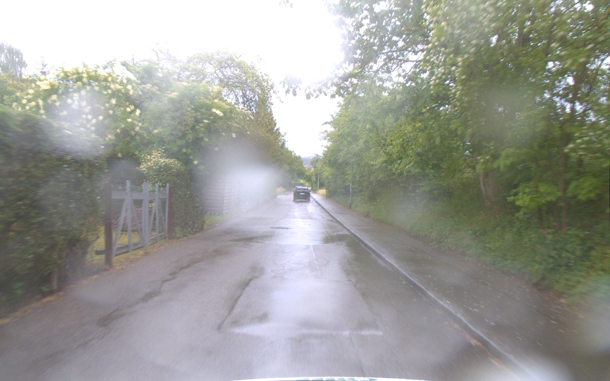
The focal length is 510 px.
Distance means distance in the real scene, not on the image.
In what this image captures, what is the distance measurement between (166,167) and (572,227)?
10.00 meters

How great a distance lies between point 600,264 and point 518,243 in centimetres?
234

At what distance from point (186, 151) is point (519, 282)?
10.1 meters

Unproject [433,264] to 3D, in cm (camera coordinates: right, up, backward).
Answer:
(235, -140, -975)

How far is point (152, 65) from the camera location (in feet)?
61.0

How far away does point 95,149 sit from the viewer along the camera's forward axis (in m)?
8.18

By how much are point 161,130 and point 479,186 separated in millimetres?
8892

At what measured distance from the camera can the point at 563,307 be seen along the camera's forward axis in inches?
246

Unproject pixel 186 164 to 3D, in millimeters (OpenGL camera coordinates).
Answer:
(-3607, 629, -15001)

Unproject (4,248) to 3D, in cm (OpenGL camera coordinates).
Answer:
(-367, -70, -616)

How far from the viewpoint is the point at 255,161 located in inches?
1202

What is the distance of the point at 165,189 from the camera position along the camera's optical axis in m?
13.6

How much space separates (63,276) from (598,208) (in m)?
8.05

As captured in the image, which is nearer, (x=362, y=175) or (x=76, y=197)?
(x=76, y=197)

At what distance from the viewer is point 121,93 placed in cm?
1584

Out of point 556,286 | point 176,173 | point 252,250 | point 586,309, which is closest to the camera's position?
point 586,309

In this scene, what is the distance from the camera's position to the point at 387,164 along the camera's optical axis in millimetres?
19659

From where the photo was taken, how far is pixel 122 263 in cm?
965

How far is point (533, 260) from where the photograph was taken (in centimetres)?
815

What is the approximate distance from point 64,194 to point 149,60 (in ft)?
31.9

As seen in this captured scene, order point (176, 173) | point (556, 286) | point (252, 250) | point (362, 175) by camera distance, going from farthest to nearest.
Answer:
point (362, 175)
point (176, 173)
point (252, 250)
point (556, 286)

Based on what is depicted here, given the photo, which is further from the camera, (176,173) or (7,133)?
(176,173)

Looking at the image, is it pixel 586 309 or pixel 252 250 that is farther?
pixel 252 250
